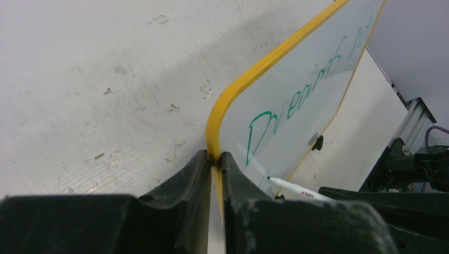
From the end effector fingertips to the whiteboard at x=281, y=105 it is 0.07 metres.
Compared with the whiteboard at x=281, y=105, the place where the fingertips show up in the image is lower.
